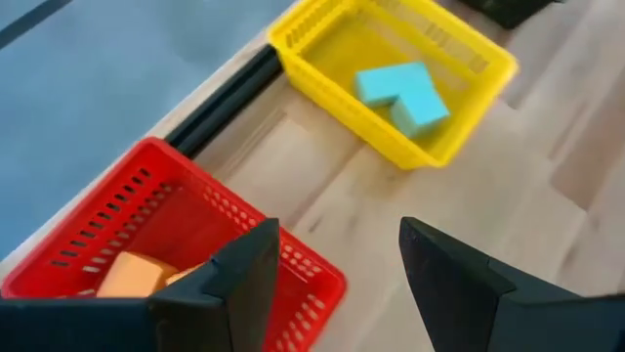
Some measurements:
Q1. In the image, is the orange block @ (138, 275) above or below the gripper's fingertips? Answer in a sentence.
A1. In the image, the orange block @ (138, 275) is below the gripper's fingertips.

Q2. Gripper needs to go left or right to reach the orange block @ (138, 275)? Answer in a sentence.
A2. To bring the tool in line with the orange block @ (138, 275), nudge it left.

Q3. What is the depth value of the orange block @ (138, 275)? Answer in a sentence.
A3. Looking through the camera, the orange block @ (138, 275) is about 19.3 centimetres away.

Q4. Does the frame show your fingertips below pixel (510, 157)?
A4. Yes.

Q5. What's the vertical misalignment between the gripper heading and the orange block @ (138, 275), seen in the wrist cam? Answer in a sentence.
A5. Relative to where the jaws point in the wrist view, the orange block @ (138, 275) is 6.6 centimetres down.

